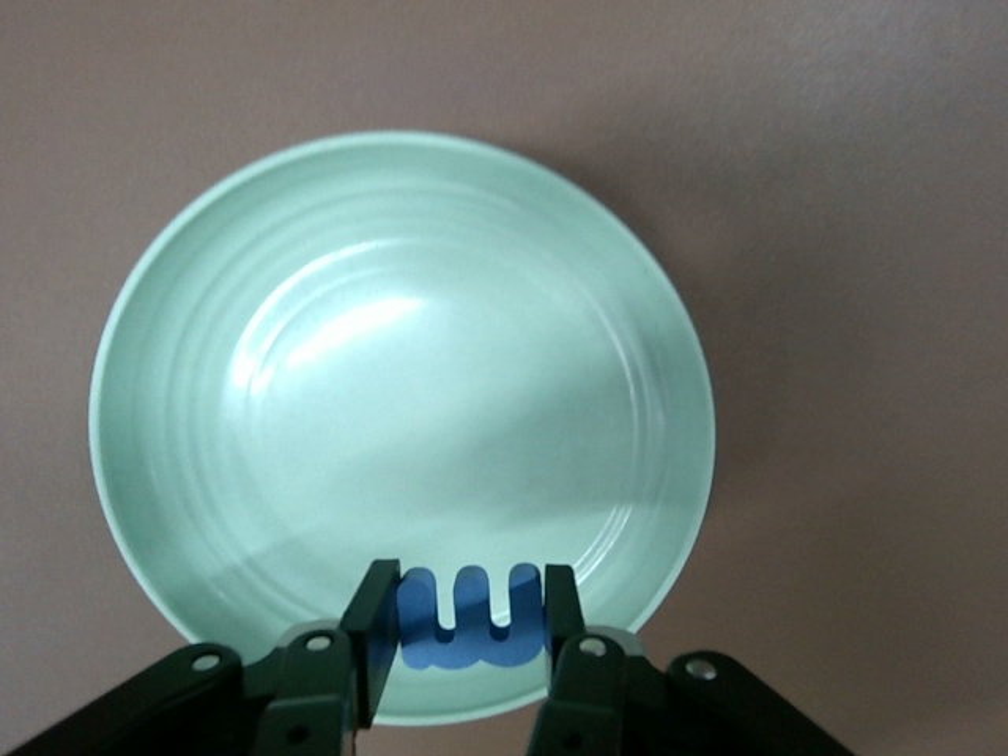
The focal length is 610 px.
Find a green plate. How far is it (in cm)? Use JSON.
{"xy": [394, 345], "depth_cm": 21.0}
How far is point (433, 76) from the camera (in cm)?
19.6
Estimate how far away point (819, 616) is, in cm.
24.4
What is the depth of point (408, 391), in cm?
21.4
